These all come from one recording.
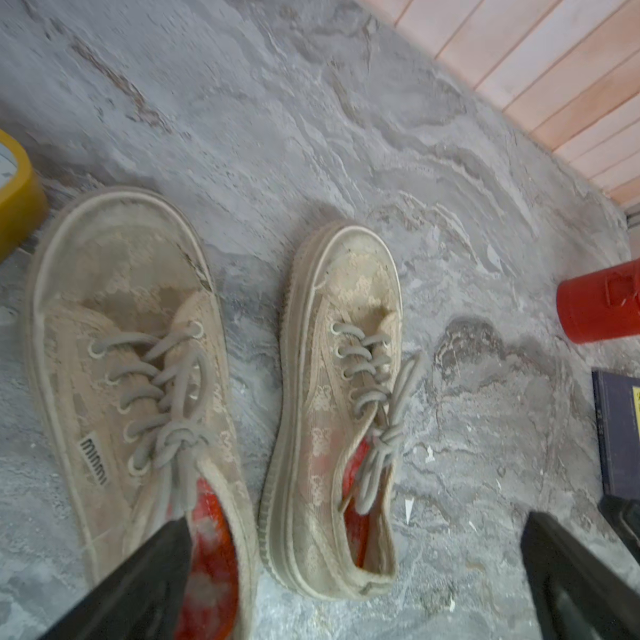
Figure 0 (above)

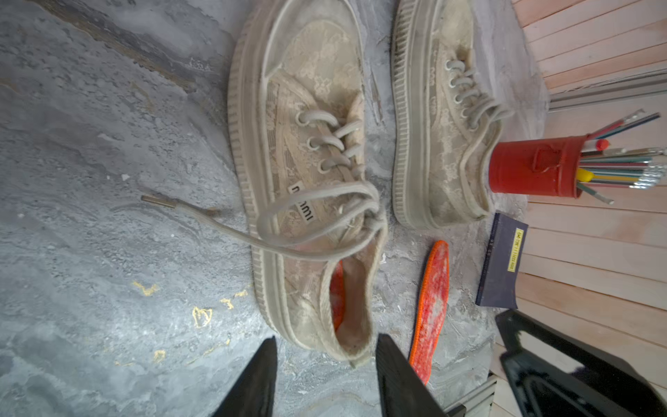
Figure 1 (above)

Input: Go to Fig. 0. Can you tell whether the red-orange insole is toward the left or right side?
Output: left
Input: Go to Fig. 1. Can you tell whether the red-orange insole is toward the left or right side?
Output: right
